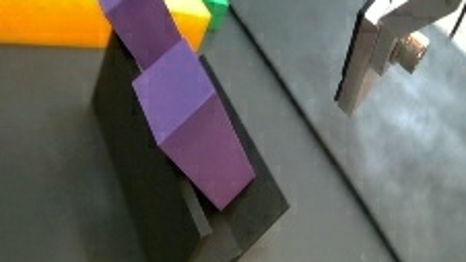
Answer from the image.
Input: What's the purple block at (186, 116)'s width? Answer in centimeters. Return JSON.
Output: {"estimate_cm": 3.1}
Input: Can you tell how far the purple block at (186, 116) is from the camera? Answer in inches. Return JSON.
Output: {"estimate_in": 5.5}
